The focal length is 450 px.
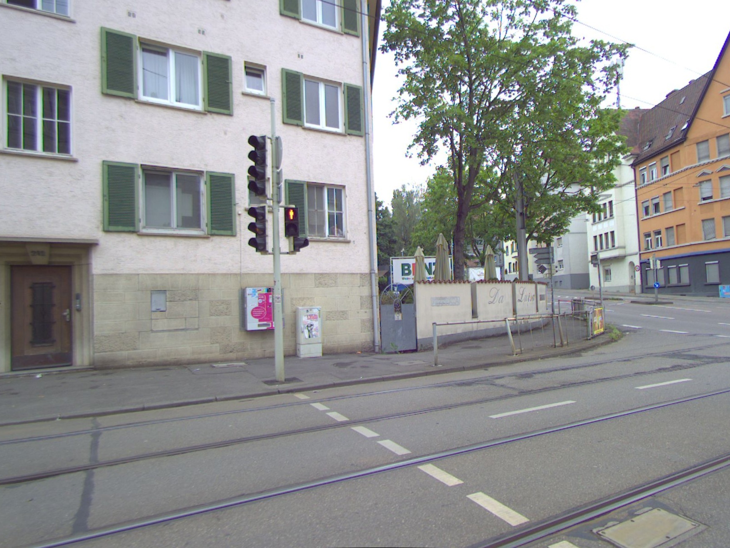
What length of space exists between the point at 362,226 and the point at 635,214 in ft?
147

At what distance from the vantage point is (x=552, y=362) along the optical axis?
9521 millimetres

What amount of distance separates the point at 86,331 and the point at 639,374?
1115cm

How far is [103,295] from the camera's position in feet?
33.0

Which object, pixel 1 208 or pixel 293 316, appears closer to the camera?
pixel 1 208

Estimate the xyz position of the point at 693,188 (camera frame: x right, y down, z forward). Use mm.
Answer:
(29406, -7364, 38949)

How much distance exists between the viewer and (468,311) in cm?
1522

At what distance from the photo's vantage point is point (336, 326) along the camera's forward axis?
1251 cm

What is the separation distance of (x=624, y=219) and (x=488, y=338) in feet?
142

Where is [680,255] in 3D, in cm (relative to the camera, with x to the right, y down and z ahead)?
(2937, -163, 4056)

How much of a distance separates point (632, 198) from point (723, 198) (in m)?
10.7

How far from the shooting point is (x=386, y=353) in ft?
37.9

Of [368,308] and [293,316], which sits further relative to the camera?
[368,308]

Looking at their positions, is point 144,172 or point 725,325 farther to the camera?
point 725,325

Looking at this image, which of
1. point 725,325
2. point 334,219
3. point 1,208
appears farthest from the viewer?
point 725,325

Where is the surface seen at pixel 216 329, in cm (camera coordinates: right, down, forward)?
(-360, 131, 1107)

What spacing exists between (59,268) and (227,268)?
3459 millimetres

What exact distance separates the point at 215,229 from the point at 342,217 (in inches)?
138

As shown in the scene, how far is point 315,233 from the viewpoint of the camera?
1253 cm

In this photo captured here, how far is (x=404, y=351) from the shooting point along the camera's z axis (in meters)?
12.2

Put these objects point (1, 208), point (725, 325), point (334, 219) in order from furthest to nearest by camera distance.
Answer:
point (725, 325) > point (334, 219) > point (1, 208)

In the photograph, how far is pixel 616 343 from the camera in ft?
40.7

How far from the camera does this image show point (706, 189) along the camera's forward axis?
38.3m
